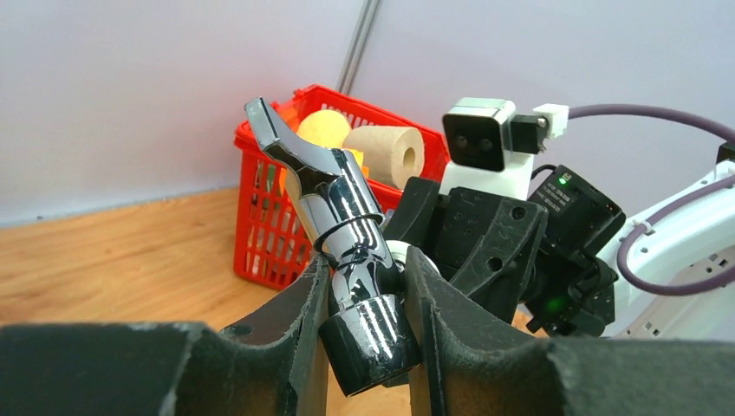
> Between pixel column 251, row 180 and pixel column 217, row 289, how far is it in cm?
17.7 cm
> Does the camera see pixel column 690, row 246 at a greater distance than pixel column 236, row 23? Write 1 for yes and 0 for no.
0
> Is pixel column 409, row 302 at less than 8 cm from the camera? Write 1 for yes and 0 for no.
0
